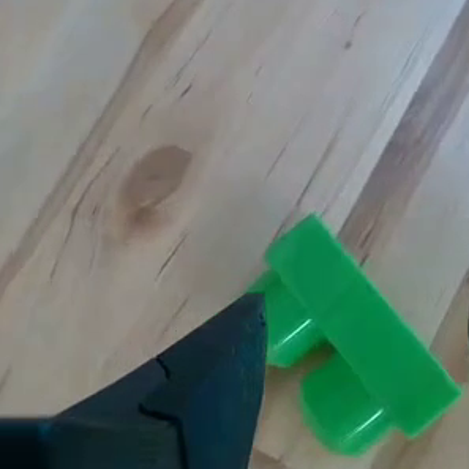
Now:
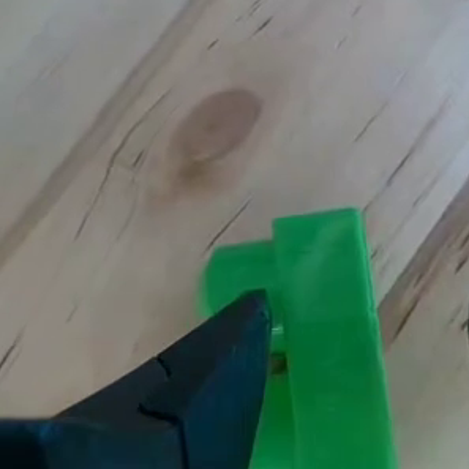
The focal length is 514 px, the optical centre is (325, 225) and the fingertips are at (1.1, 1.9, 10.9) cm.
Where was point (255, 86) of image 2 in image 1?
[183, 141]
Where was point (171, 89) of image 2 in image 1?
[116, 151]
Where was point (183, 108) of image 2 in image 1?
[127, 166]
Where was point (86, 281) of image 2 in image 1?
[61, 314]
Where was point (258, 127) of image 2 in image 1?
[190, 172]
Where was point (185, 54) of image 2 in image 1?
[125, 123]
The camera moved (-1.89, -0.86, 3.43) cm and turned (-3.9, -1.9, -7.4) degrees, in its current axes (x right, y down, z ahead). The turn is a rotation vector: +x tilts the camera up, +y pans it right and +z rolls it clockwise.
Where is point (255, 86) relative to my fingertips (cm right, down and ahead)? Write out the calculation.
Same point in image 1: (183, 141)
Lens distortion: small
With the camera's turn undone = (183, 141) rotated by (3.9, 1.9, 7.4) degrees = (213, 89)
Shift in x = 213 - 255 = -42 px
Pixels from centre = 213 - 325 = -112 px
Depth = (focal length · move right - pixels from centre · move ahead) / shift = (514 · (-1.89) - (-112) · 3.43) / (-42) = (-971.46 - (-384.16)) / (-42) = -587.3 / (-42) = 14.0 cm
Right of the camera = (x - centre x) · depth / focal length = (255 - 325) · 14.0 / 514 = -1.9 cm
Down from the camera = (y - centre y) · depth / focal length = (86 - 225) · 14.0 / 514 = -3.8 cm
From the fingertips = (right, down, depth) - fingertips = (-1.9, -3.8, 14.0) - (1.1, 1.9, 10.9) = (-3.0, -5.7, 3.1) cm
If I closed now, would that point be between the fingertips? no
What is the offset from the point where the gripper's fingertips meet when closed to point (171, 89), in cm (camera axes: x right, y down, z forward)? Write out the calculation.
Same point in image 1: (116, 151)
Lens distortion: small
With the camera's turn undone = (116, 151) rotated by (3.9, 1.9, 7.4) degrees = (146, 91)
Shift in x = 146 - 171 = -25 px
Pixels from centre = 146 - 325 = -179 px
Depth = (focal length · move right - pixels from centre · move ahead) / shift = (514 · (-1.89) - (-179) · 3.43) / (-25) = (-971.46 - (-613.97)) / (-25) = -357.49 / (-25) = 14.3 cm
Right of the camera = (x - centre x) · depth / focal length = (171 - 325) · 14.3 / 514 = -4.3 cm
Down from the camera = (y - centre y) · depth / focal length = (89 - 225) · 14.3 / 514 = -3.8 cm
From the fingertips = (right, down, depth) - fingertips = (-4.3, -3.8, 14.3) - (1.1, 1.9, 10.9) = (-5.4, -5.7, 3.4) cm
If I closed now, would that point be between the fingertips? no
